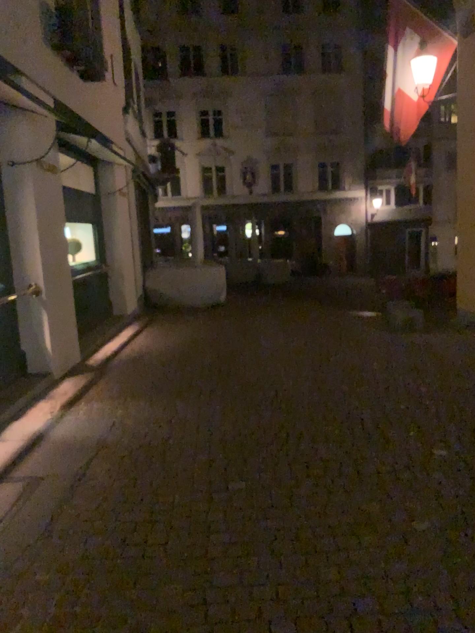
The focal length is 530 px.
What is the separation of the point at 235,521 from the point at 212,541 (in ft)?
0.68

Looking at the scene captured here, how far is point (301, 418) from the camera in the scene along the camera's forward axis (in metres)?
4.28

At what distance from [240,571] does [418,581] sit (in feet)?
2.52

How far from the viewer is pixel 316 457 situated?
3.53 m

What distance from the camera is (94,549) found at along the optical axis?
8.35 feet

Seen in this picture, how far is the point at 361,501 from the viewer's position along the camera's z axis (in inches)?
115

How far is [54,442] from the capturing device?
384cm

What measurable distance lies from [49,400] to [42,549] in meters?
2.43

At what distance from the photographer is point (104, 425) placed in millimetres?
4195

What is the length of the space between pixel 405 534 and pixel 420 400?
2.12 m

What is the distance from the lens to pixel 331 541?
2.57 metres

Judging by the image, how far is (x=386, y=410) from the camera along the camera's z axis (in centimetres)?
436

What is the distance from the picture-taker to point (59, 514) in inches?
112

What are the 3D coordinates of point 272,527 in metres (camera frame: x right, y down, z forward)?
(0.18, 1.11, 2.72)

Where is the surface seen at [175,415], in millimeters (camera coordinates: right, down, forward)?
(-508, 886, 4445)

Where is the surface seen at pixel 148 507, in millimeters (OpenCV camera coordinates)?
(-487, 1093, 2941)
